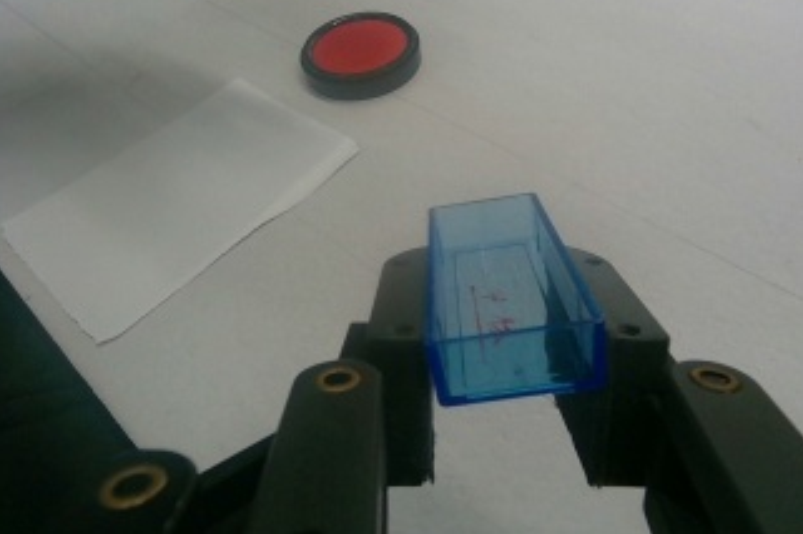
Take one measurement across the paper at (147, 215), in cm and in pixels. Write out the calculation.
True span ≈ 14.2 cm
Edge pixels: (51, 287), (289, 111)
Span in pixels = sqrt((289 - 51)^2 + (287 - 111)^2) = 296 px
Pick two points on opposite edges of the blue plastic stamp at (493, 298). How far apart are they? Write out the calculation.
True span ≈ 2.5 cm
Edge pixels: (429, 306), (586, 288)
Span in pixels = sqrt((586 - 429)^2 + (306 - 288)^2) = 158 px
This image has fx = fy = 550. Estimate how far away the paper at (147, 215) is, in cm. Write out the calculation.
Depth = focal length * true span / span in pixels = 550 * 14.2 / 296 = 26.4 cm
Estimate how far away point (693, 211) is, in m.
0.234
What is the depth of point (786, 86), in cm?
27.5
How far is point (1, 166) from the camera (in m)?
0.296
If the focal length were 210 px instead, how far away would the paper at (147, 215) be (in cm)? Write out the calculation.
Depth = focal length * true span / span in pixels = 210 * 14.2 / 296 = 10.1 cm
